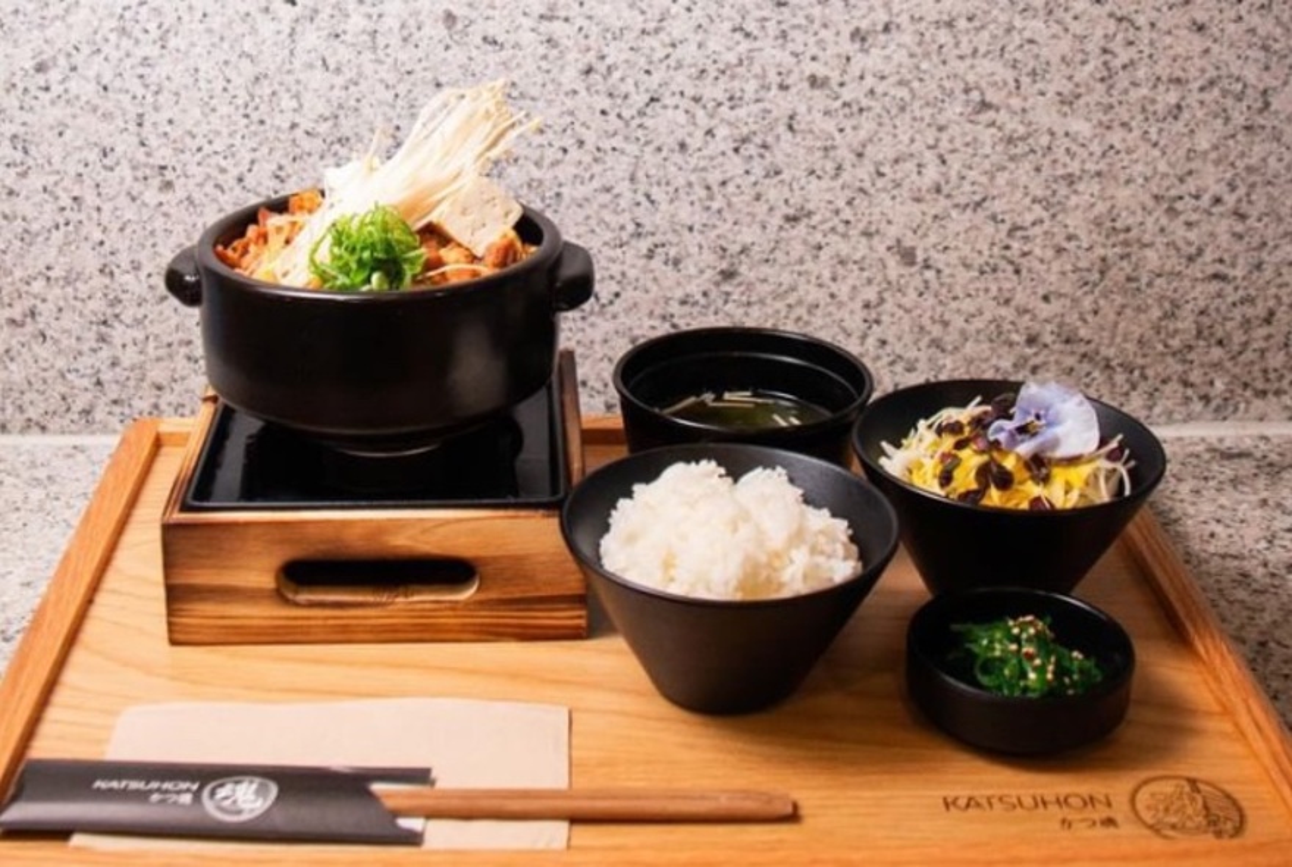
Question: What depth would a depth sensor at the camera report for the wooden chopstick? (in centimetres)
Answer: 82.6 cm.

Question: What depth would a depth sensor at the camera report for the shredded cabbage? (in centimetres)
Answer: 95.2 cm.

Question: What depth would a depth sensor at the camera report for the black soup bowl located at column 380, row 341? (in centimetres)
Answer: 87.7 cm.

